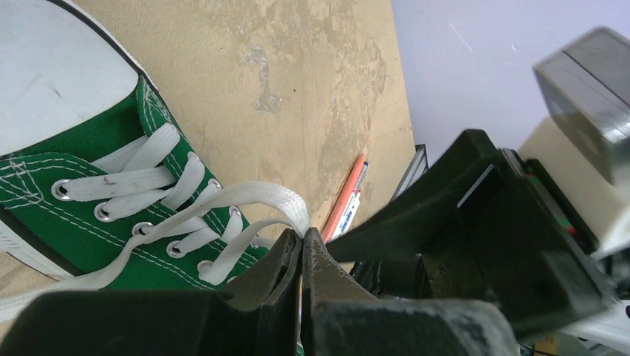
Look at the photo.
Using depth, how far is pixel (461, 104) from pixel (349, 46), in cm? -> 27.1 cm
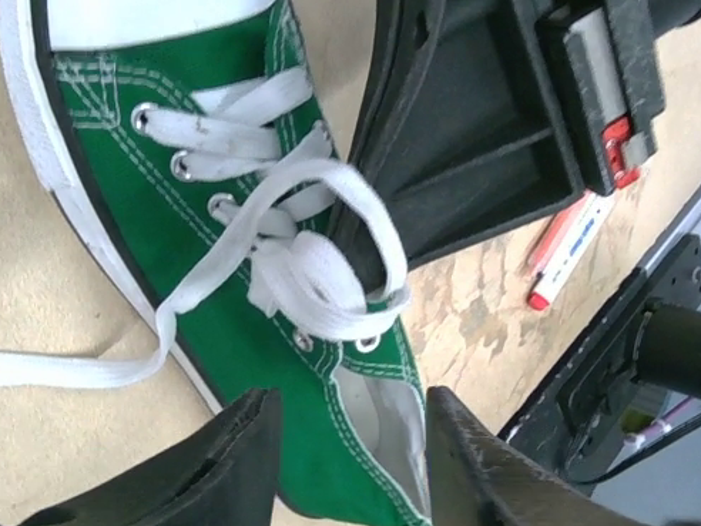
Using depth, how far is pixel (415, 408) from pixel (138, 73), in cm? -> 14.4 cm
